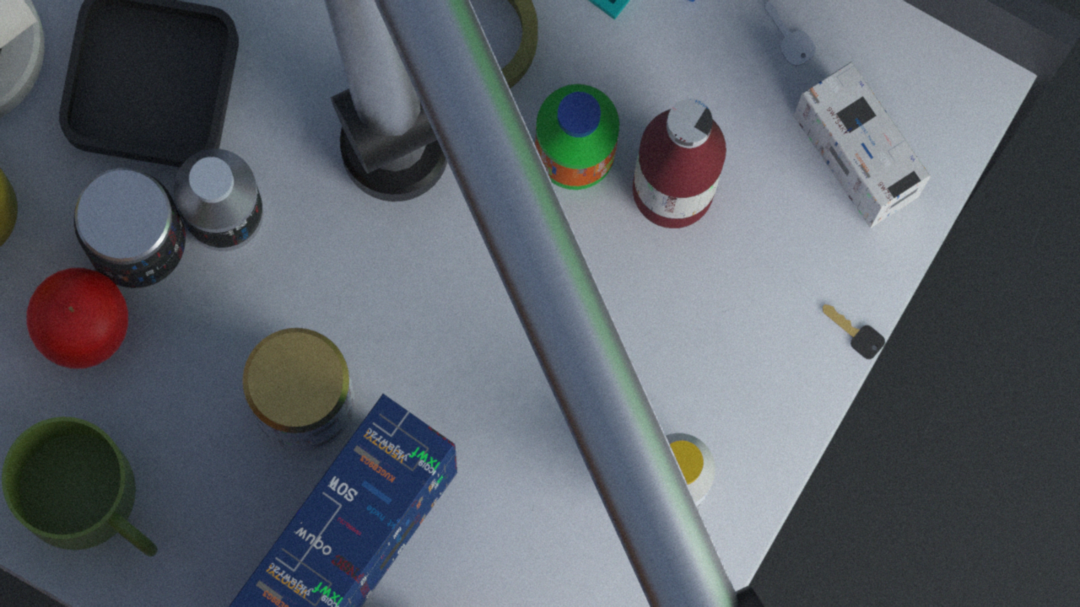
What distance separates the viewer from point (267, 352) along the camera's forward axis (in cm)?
253.4

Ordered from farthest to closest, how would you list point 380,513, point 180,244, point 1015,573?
point 1015,573
point 180,244
point 380,513

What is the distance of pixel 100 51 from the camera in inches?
105.40

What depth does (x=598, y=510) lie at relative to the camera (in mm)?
2629

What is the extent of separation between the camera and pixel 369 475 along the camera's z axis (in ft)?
8.09

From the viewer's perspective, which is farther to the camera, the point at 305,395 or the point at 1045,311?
the point at 1045,311

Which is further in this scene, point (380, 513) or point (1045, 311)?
point (1045, 311)

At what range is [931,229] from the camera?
104.97 inches

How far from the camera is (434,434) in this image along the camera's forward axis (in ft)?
8.11

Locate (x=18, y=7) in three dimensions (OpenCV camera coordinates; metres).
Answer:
(-0.363, -0.207, 2.547)

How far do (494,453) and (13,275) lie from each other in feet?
1.22

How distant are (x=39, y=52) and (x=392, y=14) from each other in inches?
30.89

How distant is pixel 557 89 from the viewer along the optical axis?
2.59 metres

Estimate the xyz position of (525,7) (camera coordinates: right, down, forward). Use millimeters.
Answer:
(-11, -216, 2665)

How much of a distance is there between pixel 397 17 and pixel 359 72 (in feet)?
1.60

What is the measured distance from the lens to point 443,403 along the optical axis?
264.1 cm

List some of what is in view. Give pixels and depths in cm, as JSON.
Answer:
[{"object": "key", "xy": [860, 336], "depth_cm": 264.9}, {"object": "bottle", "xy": [678, 165], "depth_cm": 249.8}]

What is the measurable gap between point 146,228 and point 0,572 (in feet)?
2.62
